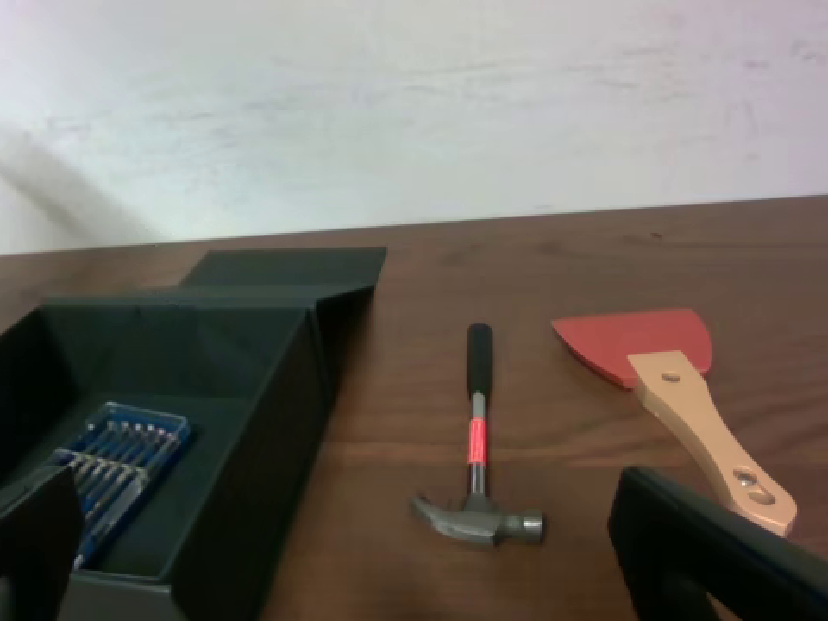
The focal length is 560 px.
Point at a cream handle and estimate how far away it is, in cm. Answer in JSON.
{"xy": [675, 395], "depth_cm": 31.5}
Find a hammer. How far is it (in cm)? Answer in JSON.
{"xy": [478, 525], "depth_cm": 26.8}
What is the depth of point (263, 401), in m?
0.261
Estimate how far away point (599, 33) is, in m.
0.491
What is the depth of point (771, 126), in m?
0.514
